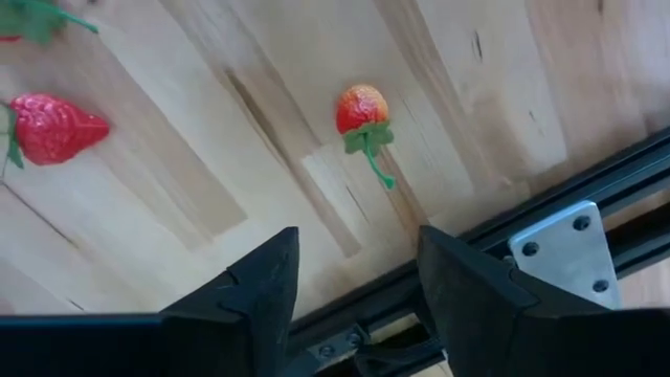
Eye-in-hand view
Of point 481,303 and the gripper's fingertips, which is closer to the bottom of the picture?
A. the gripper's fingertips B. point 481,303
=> B. point 481,303
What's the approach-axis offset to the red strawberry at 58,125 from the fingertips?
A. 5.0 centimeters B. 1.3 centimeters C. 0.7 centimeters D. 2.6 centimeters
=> A. 5.0 centimeters
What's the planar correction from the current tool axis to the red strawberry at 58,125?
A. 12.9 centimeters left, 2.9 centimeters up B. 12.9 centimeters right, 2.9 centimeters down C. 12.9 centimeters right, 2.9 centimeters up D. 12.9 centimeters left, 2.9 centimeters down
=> A. 12.9 centimeters left, 2.9 centimeters up
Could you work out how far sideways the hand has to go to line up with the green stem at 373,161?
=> 1.1 centimeters right
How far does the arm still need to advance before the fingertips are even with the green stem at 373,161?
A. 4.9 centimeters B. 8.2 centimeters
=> B. 8.2 centimeters
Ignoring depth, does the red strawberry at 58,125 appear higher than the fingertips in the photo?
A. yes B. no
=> A. yes
